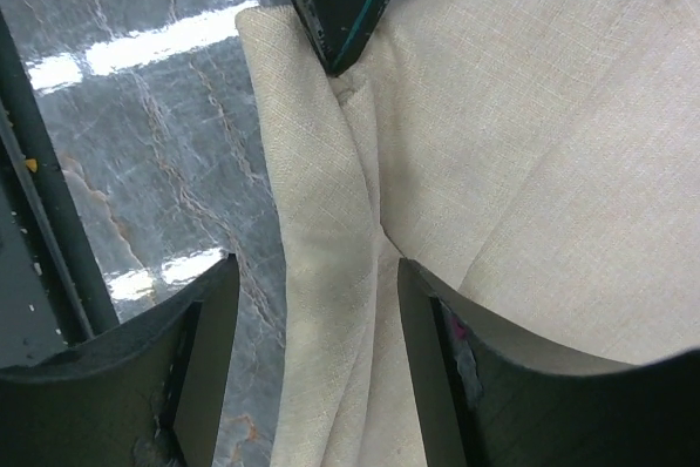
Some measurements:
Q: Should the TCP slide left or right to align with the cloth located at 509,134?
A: right
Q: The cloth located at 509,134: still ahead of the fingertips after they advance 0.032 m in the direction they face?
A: yes
